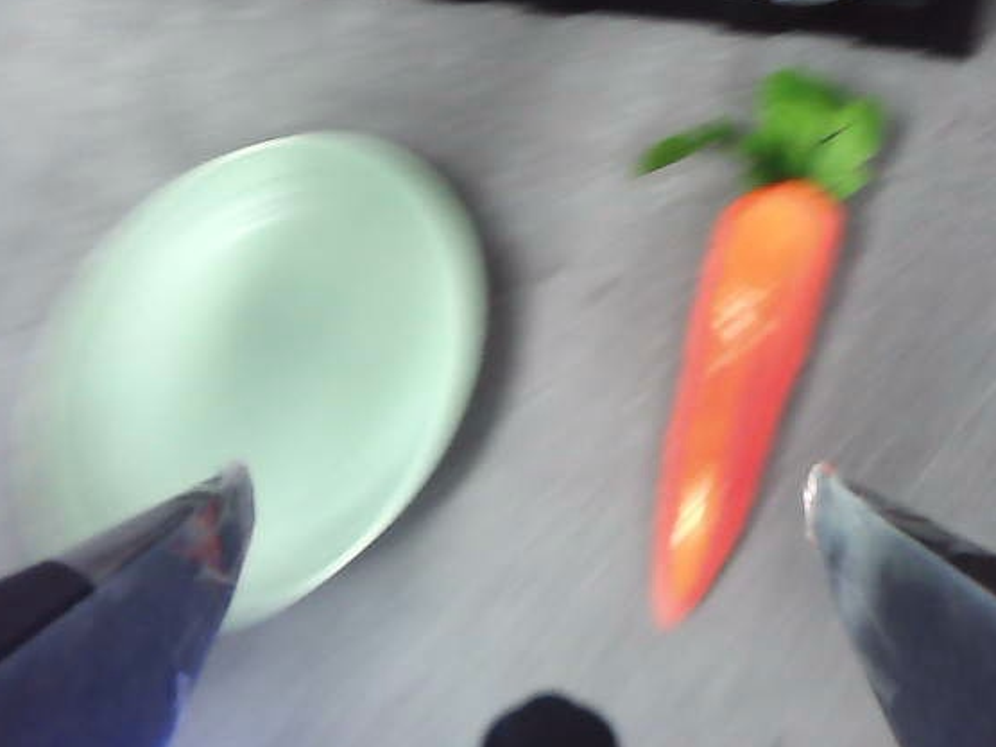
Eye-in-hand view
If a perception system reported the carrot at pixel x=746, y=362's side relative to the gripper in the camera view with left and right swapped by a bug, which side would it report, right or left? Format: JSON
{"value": "left"}
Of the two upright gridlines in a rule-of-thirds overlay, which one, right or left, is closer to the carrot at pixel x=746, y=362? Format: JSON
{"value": "right"}
